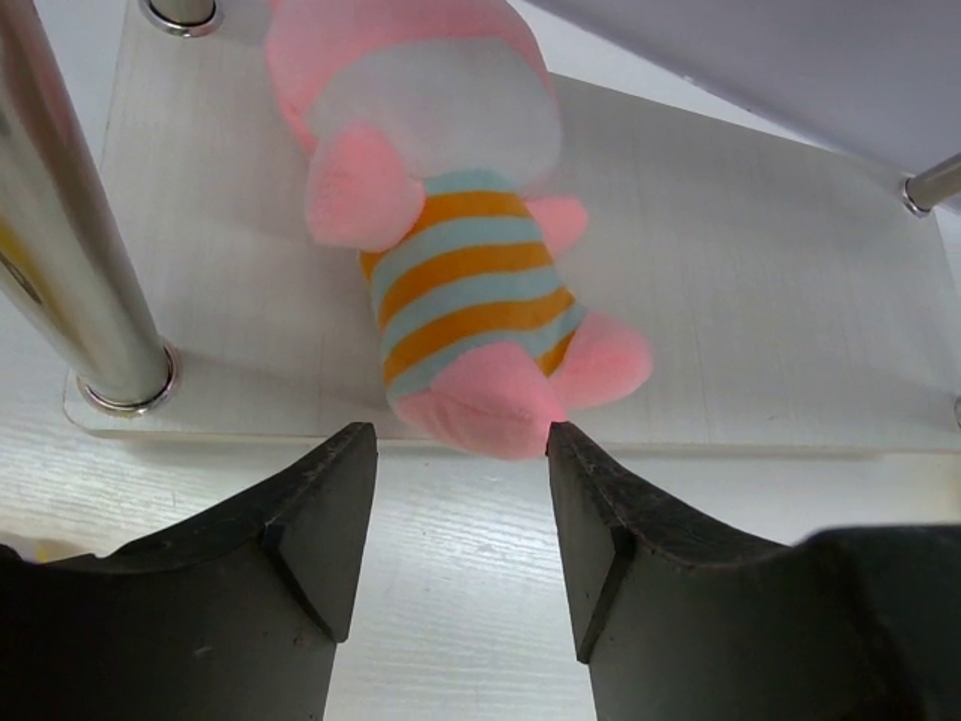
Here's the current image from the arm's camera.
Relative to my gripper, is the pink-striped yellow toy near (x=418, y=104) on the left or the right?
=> left
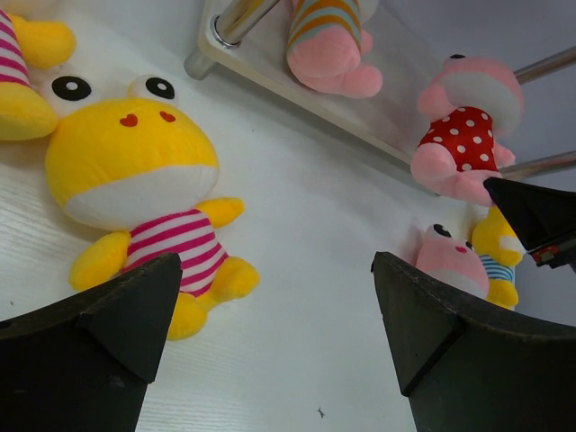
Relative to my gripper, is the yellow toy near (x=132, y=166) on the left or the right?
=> left
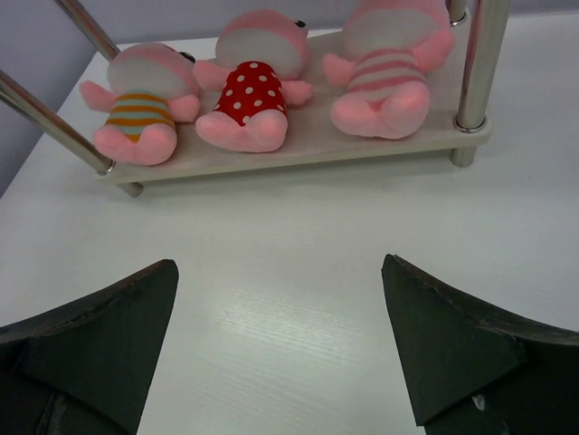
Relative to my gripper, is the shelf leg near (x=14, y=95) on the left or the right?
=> left
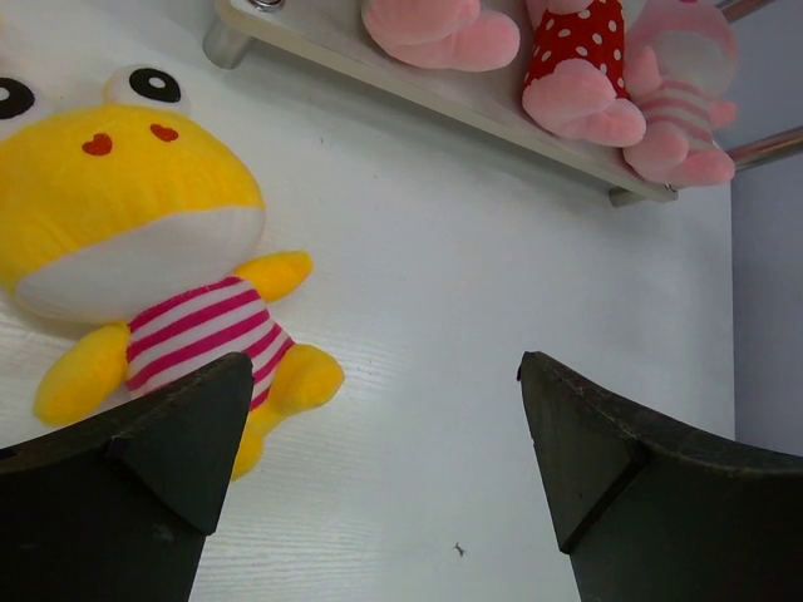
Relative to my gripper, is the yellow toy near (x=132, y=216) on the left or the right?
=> left
